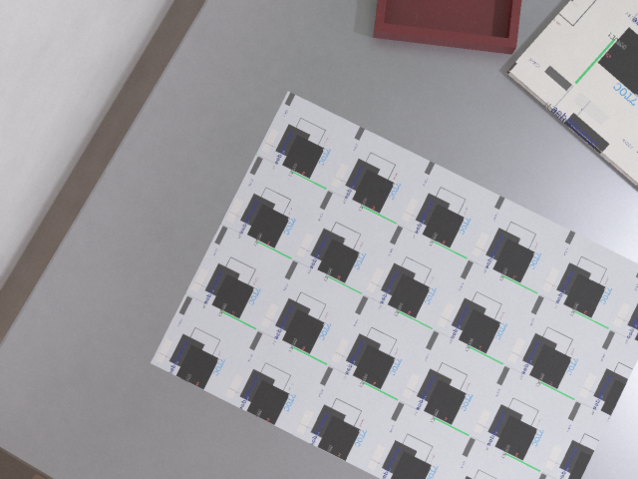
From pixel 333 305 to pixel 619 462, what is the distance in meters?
0.221

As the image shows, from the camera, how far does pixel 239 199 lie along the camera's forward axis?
94.0 centimetres

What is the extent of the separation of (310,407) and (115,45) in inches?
10.88

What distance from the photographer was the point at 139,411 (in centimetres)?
92.8

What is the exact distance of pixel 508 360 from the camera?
0.931m

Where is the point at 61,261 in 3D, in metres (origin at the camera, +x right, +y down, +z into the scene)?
(-0.177, 0.015, 0.936)

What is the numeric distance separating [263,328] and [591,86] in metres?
0.280

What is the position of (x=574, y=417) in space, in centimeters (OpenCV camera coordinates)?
(17.4, 12.1, 92.8)

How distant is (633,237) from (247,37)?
0.986 feet

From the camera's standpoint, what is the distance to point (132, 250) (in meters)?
0.937

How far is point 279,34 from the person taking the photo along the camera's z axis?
37.38 inches

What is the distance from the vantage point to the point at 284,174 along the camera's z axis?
94.1 cm

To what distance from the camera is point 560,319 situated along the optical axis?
93.3 cm

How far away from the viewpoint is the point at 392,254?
0.937m

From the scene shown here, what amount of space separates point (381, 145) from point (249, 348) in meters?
0.167

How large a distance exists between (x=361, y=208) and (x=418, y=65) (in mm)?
107

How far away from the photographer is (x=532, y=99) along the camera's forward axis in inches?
37.24

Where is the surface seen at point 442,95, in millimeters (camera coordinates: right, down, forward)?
(85, -100, 946)
